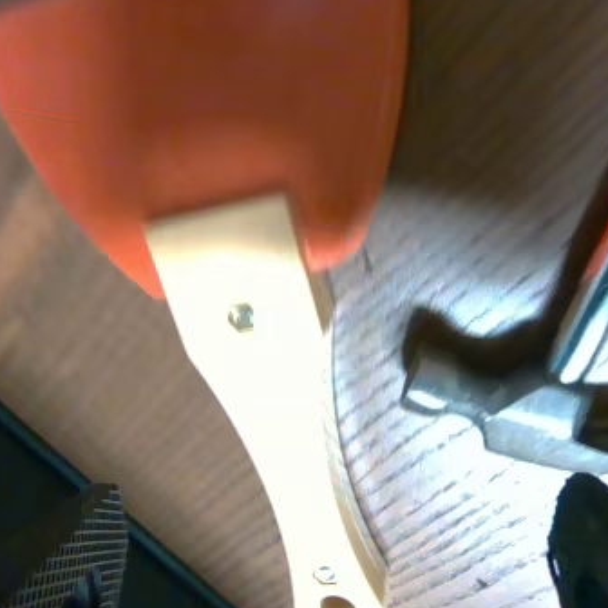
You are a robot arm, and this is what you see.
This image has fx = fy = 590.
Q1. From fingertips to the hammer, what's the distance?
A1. approx. 0.068 m

